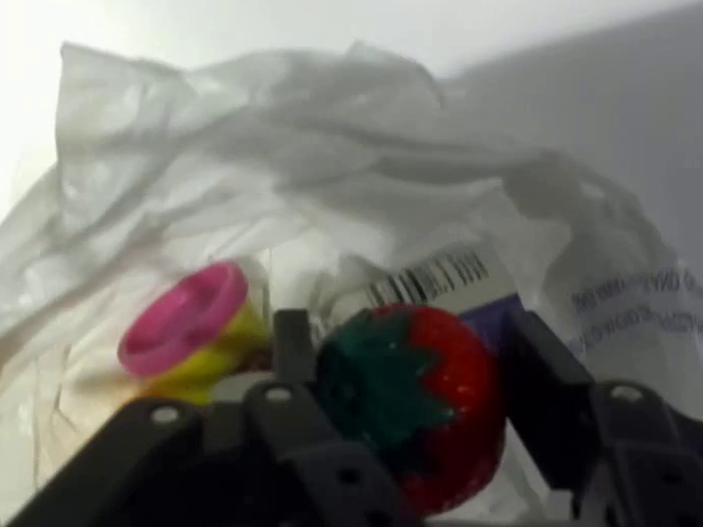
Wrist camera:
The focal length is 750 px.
Operator: Taking 10 cm as the threshold, is the surface at (217, 292) beyond it from the camera?
A) Yes B) No
Robot: A)
Operator: Is it the case that the small red ball at (472, 393) lies farther from the camera than the pink-lidded yellow cup at (187, 321)?
A) No B) Yes
Robot: A)
Operator: So how far away from us is the surface at (623, 476) in this picture?
A) 10.1 cm B) 4.8 cm
Robot: A)
Operator: how far away is the surface at (436, 338) from the camera in this shot
A) 15.7 cm B) 7.7 cm C) 3.8 cm
Robot: A)
Operator: Range to the surface at (646, 341)?
A) 26.1 cm B) 53.3 cm
Robot: A)
Operator: I'd like to know how much farther the surface at (9, 222) is than the surface at (614, 430) from where the camera is.
A) 10.8 cm B) 20.6 cm
Robot: A)
Operator: How far away from the viewer does the surface at (213, 116) sit?
A) 173.7 cm B) 20.7 cm C) 85.5 cm D) 42.1 cm
Robot: B)
